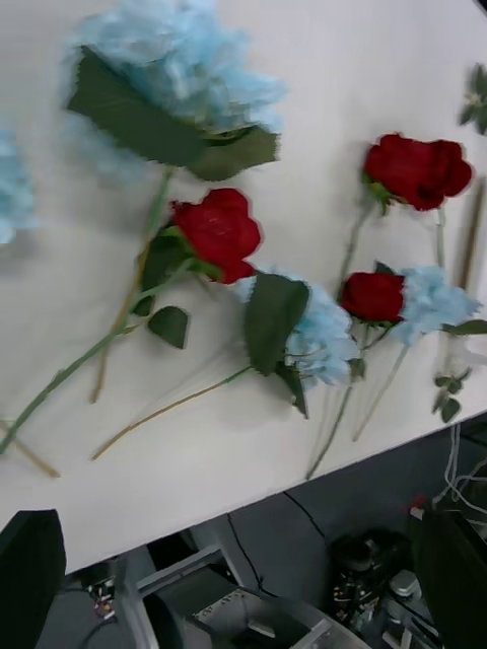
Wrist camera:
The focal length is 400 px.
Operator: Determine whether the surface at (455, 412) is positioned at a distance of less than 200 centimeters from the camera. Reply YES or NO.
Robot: YES
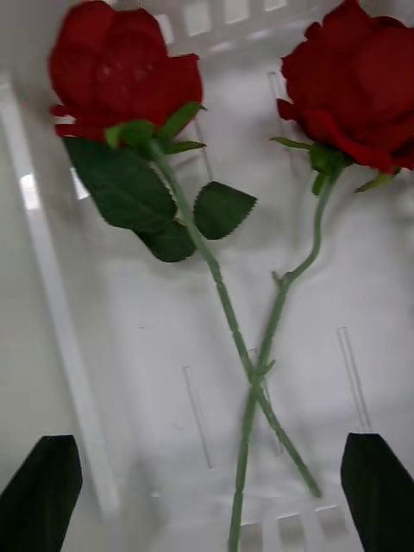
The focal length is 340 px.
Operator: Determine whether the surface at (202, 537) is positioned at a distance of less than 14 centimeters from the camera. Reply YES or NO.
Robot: NO
